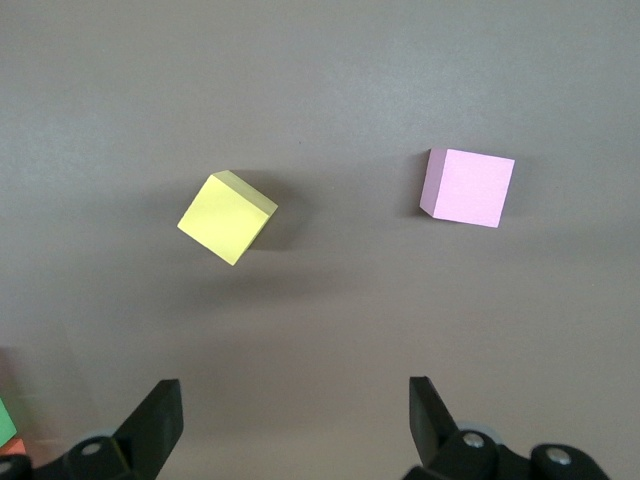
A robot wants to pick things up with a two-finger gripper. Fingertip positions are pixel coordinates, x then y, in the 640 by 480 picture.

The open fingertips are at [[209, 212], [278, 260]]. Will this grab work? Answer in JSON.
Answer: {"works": false, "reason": "finger_hits_object"}

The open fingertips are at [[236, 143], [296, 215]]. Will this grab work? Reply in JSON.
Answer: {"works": false, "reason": "slips"}

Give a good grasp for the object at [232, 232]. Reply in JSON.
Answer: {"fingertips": [[195, 189], [267, 240]]}

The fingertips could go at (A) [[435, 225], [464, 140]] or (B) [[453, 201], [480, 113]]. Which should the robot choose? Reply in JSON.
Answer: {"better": "A", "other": "finger_hits_object"}

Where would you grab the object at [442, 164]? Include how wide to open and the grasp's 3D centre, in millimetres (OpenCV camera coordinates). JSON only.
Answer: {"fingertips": [[444, 140], [469, 229]], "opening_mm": 88, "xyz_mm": [126, -52, 361]}

